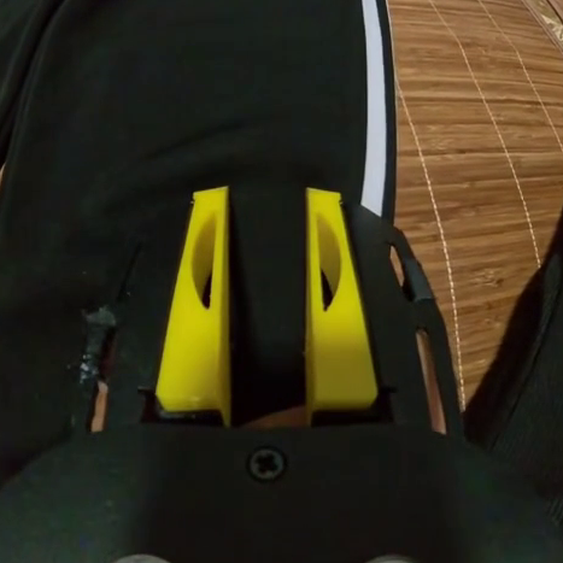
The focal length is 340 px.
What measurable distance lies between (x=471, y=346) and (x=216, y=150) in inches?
9.56

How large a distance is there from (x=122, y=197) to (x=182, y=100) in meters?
0.097

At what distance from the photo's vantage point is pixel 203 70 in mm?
253

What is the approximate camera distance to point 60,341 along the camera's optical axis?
0.680ft

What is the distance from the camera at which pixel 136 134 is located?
0.238m

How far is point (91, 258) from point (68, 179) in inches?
2.85

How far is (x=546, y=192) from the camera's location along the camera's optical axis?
0.249 metres

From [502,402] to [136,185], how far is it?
0.318 metres

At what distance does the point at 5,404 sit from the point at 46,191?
16.9cm

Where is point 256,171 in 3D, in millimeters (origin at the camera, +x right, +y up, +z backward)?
(-19, 80, -237)

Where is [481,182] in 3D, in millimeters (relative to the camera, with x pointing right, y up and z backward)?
(172, 77, -250)

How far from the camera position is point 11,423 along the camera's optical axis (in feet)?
0.634

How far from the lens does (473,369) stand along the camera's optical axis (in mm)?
227

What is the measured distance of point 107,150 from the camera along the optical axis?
0.769ft

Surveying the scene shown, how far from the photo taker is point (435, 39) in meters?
0.280

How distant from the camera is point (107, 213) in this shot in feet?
0.742

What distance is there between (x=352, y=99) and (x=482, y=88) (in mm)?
155

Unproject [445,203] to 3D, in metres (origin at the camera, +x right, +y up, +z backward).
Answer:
(0.132, 0.058, -0.246)
